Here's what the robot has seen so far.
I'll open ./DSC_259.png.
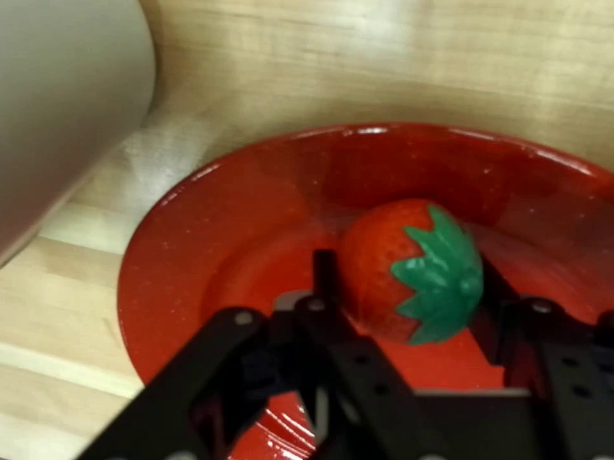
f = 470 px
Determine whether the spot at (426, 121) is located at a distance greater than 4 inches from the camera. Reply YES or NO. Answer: YES.
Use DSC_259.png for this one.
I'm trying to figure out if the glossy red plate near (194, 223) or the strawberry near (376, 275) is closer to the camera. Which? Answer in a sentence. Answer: Pretty sure it's the strawberry.
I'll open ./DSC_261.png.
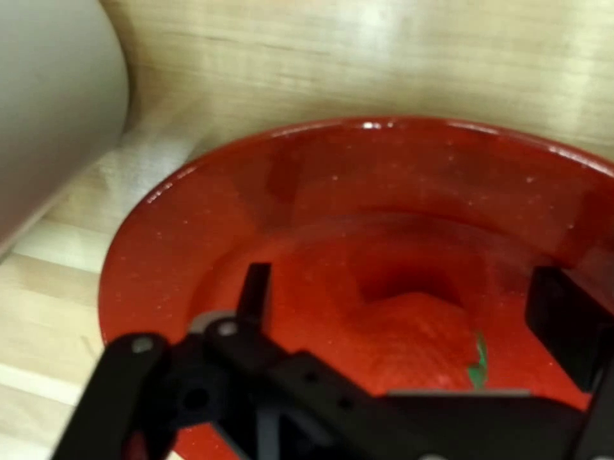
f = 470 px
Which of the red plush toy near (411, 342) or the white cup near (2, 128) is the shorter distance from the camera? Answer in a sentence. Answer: The closer one is the white cup.
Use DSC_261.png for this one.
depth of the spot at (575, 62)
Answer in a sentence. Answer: Its depth is about 4.9 inches.
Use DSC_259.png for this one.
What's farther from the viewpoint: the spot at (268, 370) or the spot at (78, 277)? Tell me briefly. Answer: Probably the spot at (78, 277).
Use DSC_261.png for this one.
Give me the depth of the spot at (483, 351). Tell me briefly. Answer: Roughly 6.8 inches.
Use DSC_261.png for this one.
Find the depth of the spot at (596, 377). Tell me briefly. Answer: Maybe 4.8 inches.
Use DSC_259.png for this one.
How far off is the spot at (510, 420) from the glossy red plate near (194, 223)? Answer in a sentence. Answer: I'd say 4.7 inches.
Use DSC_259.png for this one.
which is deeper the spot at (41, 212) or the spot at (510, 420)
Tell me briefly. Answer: the spot at (41, 212)
